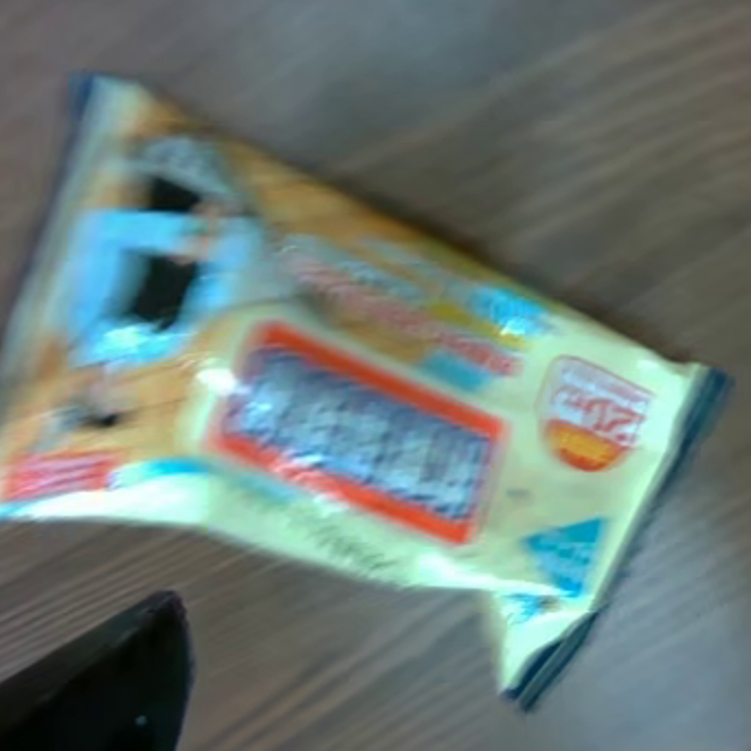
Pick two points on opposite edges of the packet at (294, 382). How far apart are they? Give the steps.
Real size ≈ 23.2 cm
Edge pixels: (21, 298), (658, 495)
Size in pixels = √((658 - 21)² + (495 - 298)²) = 667 px
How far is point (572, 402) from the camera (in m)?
0.24
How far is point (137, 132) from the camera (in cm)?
21.5
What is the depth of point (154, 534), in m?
0.26
